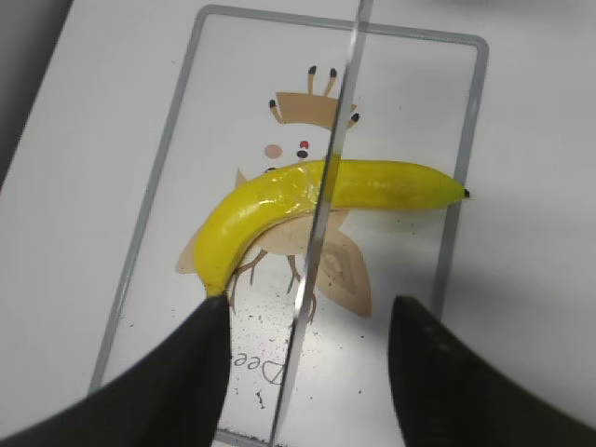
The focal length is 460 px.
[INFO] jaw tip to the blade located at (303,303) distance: 19.0 cm
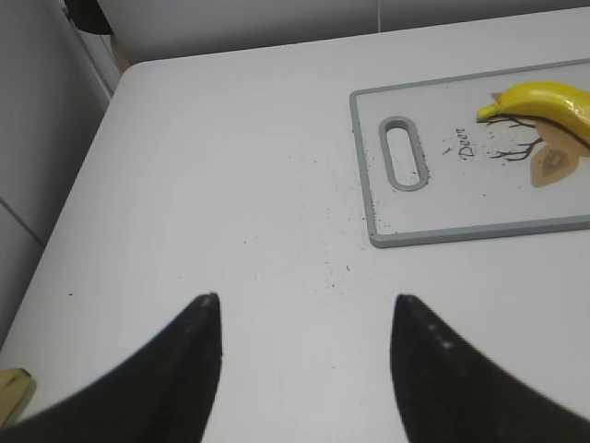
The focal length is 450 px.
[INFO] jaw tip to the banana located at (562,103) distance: 44.4 cm
